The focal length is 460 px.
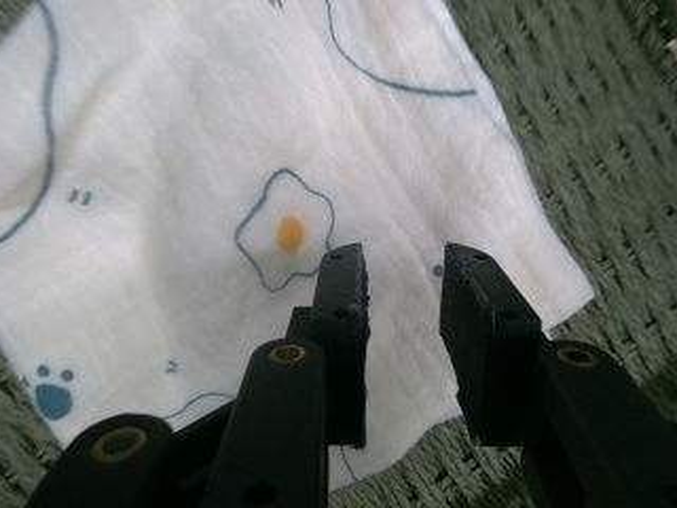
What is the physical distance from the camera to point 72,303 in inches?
4.86

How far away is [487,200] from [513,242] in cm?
1.4

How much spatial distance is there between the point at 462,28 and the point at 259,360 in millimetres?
114

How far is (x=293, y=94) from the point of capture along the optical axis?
116mm

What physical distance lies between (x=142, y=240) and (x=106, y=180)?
0.056 feet

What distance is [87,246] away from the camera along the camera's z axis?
0.398ft

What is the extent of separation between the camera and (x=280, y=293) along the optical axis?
0.124m

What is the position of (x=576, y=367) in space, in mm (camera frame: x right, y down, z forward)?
(35, 17, 66)

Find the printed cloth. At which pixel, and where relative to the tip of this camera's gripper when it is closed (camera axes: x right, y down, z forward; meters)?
(178, 191), offset (-0.056, -0.022, 0.005)

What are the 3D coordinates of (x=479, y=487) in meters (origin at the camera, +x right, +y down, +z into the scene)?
(0.047, 0.078, 0.149)

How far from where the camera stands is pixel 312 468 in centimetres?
5.0

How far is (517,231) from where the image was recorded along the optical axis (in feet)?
0.412

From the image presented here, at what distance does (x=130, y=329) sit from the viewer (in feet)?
0.414

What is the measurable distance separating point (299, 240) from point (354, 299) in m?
0.046

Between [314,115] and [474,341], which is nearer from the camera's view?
[474,341]

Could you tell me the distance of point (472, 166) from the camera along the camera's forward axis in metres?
0.124

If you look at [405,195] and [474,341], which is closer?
[474,341]

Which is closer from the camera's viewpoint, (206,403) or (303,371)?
(303,371)
